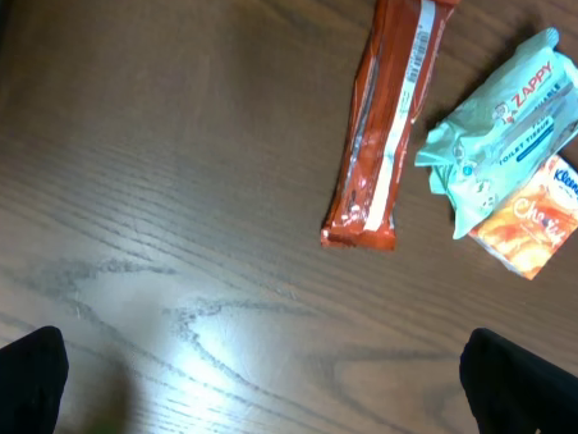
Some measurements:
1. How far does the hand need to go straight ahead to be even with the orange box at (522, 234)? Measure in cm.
I'd say 16.7 centimetres.
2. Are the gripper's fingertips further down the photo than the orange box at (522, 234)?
Yes.
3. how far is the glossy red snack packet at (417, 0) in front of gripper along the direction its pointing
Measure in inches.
It's 8.4 inches.
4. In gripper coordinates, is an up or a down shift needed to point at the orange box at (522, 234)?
Move down.
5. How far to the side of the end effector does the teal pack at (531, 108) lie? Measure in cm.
Just about 16.5 centimetres to the right.
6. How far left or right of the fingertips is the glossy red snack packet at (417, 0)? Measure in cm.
9.5 centimetres to the right.
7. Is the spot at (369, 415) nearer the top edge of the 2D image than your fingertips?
No.
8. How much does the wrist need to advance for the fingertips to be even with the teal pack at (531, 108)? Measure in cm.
18.3 centimetres in the pointing direction.
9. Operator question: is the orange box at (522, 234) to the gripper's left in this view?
No
